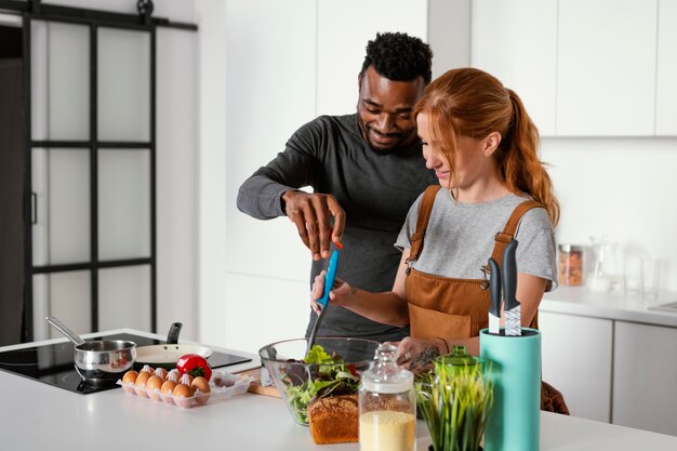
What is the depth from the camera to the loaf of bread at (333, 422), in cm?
167.4
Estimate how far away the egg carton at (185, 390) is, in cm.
199.6
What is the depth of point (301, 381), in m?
1.760
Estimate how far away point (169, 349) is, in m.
2.410
